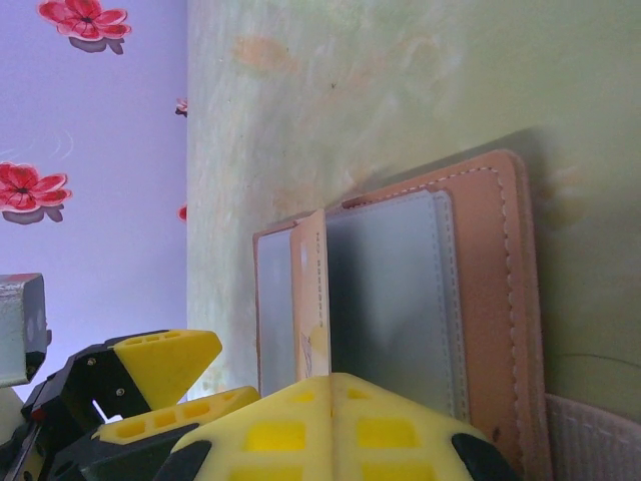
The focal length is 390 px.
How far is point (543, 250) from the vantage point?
65mm

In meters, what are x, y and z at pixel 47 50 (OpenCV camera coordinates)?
(-0.405, -0.280, 0.567)

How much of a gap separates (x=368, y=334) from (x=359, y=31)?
0.092m

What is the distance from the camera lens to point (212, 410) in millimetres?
154

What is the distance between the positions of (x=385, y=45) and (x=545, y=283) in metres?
0.078

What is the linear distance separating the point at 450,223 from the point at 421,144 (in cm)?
2.4

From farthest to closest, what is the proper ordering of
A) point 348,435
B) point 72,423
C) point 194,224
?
point 194,224
point 72,423
point 348,435

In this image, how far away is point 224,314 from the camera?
12.38 inches

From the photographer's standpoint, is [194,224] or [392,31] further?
[194,224]

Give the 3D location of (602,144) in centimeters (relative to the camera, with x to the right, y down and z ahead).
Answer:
(4.1, -1.4, 5.7)

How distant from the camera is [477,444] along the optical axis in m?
0.061

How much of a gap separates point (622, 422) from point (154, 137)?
0.682m

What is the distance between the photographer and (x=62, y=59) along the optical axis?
0.574m

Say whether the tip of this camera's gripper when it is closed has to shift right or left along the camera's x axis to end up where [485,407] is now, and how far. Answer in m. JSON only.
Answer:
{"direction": "right", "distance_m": 0.028}

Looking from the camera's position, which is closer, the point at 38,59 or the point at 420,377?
the point at 420,377

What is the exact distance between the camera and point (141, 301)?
0.613 m

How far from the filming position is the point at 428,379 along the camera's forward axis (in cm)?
8.6

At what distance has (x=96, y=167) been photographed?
59.1cm

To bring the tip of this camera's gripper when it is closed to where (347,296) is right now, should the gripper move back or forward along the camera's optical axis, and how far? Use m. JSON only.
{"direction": "forward", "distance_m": 0.027}

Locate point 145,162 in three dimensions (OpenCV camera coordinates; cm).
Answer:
(-28.4, -12.5, 62.1)

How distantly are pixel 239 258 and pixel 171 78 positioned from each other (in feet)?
1.657

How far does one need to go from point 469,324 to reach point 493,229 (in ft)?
0.062

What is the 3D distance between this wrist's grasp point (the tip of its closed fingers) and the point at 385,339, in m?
0.020

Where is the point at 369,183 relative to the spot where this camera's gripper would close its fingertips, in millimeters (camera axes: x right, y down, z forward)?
(12, -53, 23)

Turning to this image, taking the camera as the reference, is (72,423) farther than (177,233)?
No

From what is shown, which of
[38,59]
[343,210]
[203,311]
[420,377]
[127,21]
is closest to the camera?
[420,377]

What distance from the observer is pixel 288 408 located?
7.4cm
